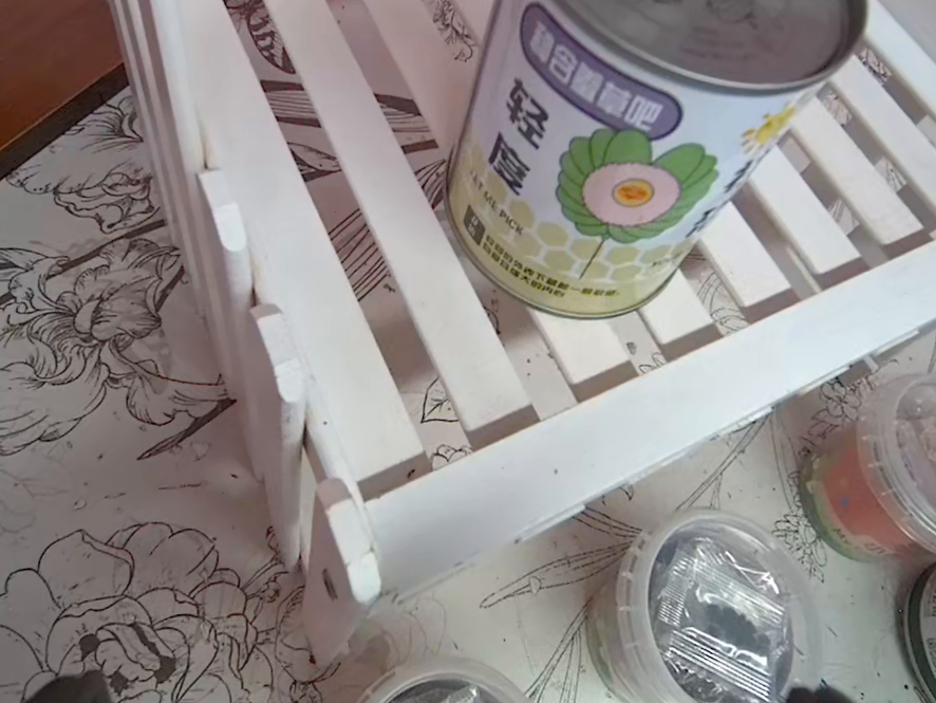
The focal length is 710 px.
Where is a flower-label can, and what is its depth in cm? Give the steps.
Position in the image: (681, 2)
Edges: (488, 42), (792, 115)
Apparent span = sqrt((792 - 488)^2 + (115 - 42)^2) = 313 px
Real span: about 6.3 cm
Distance = focal length * real span / apparent span = 710 * 6.3 / 313 = 14.3 cm
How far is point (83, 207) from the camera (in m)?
0.33
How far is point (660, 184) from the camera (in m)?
0.15
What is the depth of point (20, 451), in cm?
28.1
